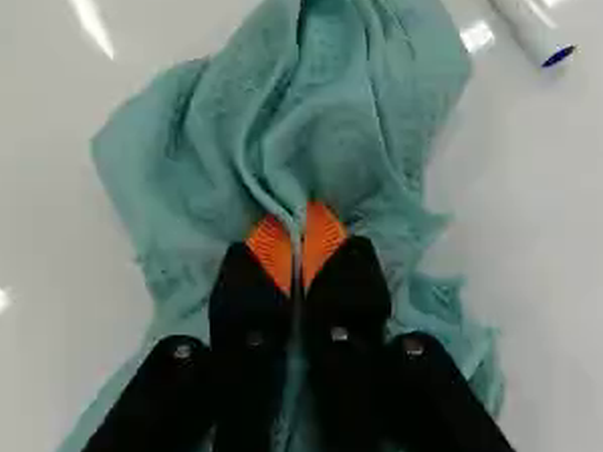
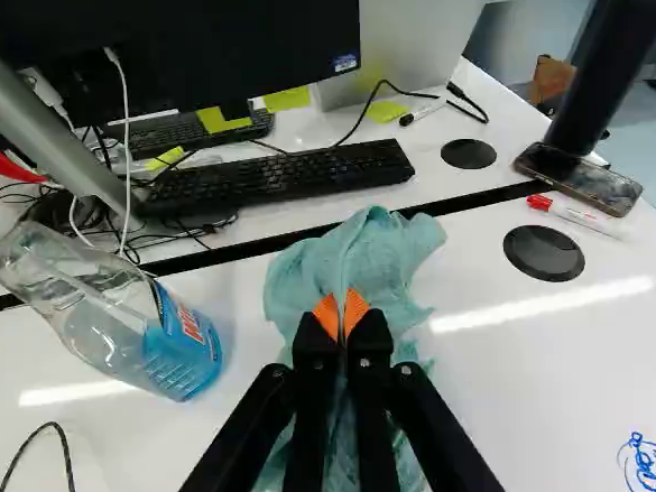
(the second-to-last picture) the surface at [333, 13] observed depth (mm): 150
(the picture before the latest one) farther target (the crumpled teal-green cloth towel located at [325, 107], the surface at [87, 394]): surface at [87, 394]
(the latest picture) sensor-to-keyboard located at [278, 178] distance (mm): 444
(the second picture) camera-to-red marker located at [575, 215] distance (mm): 340
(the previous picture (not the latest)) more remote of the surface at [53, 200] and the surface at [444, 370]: surface at [53, 200]
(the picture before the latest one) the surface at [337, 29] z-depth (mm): 150
